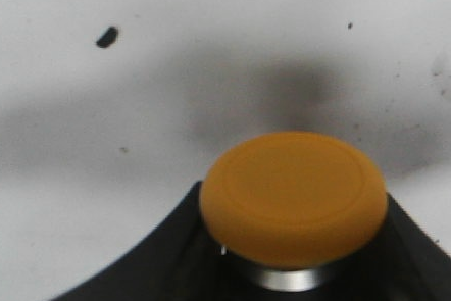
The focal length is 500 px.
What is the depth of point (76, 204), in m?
0.132
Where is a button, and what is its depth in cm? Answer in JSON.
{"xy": [294, 199], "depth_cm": 10.0}
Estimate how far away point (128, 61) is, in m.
0.119
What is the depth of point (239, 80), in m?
0.126
